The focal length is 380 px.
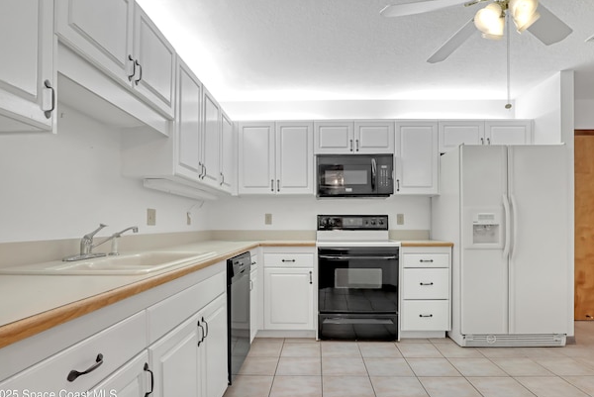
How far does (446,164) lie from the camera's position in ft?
12.1

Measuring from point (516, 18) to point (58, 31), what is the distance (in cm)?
180

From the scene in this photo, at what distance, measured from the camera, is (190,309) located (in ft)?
5.46

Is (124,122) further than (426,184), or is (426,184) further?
(426,184)

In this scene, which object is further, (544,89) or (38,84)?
(544,89)

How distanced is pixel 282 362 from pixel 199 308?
1401 mm

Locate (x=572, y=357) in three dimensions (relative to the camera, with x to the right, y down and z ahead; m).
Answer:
(2.18, 1.26, 3.02)

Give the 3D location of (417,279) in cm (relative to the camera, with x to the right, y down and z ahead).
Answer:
(110, 75, 352)

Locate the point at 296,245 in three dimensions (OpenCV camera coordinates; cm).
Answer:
(0, 43, 356)

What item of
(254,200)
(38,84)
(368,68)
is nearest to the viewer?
(38,84)

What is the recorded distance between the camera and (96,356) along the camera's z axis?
0.97 m

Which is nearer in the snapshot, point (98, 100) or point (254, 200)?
point (98, 100)

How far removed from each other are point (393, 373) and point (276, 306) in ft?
4.05

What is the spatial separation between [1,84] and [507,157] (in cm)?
343

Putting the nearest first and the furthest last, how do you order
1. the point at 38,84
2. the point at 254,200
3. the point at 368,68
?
the point at 38,84
the point at 368,68
the point at 254,200

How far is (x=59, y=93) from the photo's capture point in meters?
1.57

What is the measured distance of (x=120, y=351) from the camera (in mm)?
1086

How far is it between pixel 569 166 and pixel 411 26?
6.40 feet

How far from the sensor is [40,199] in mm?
1656

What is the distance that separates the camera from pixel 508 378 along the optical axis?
261cm

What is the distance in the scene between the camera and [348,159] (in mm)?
3902

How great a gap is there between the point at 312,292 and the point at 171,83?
220 cm

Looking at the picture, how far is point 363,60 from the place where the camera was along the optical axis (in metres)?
3.29
